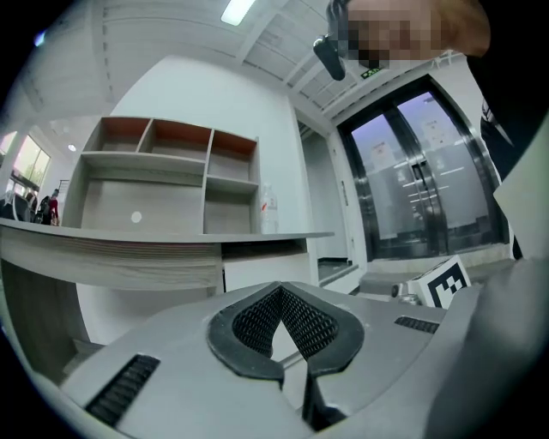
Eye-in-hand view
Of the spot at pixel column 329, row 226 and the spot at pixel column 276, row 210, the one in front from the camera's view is the spot at pixel column 276, row 210.
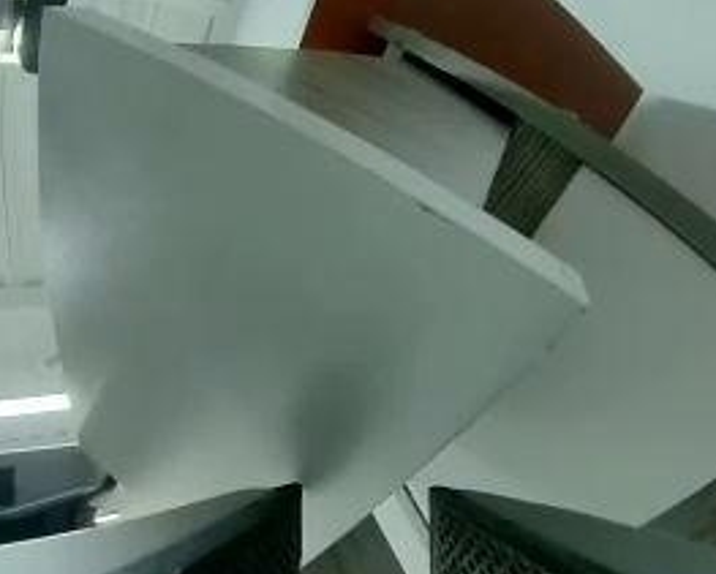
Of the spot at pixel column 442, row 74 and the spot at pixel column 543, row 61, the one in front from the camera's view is the spot at pixel column 442, row 74.
